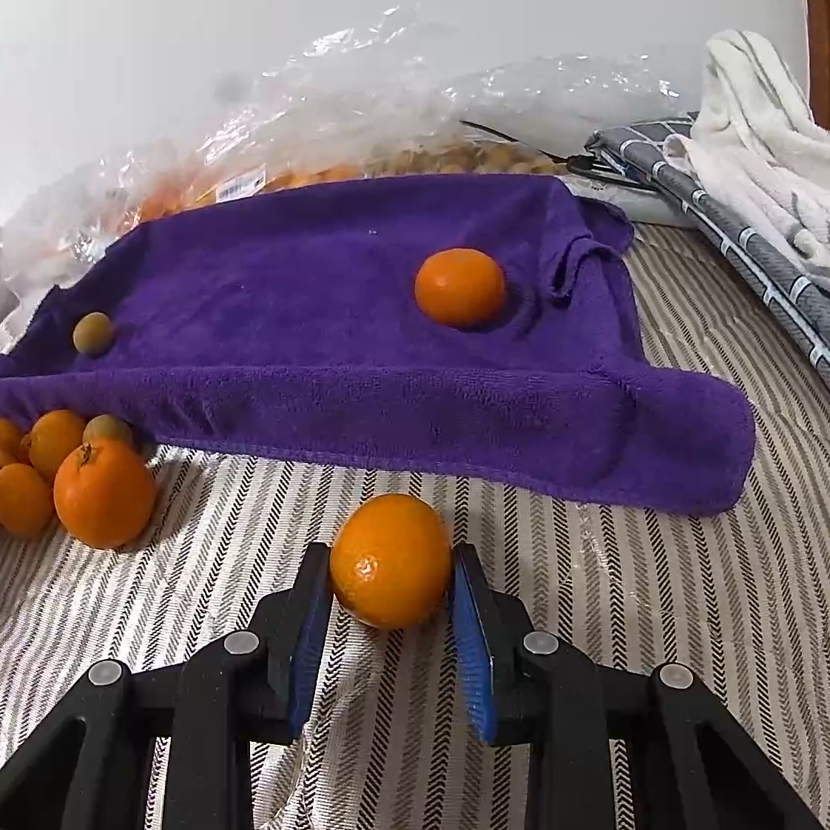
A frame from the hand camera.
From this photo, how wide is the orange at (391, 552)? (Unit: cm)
2.9 cm

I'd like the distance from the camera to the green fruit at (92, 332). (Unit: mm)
229 mm

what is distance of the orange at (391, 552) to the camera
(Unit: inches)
4.0 in

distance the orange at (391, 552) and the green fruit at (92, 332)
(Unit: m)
0.240 m

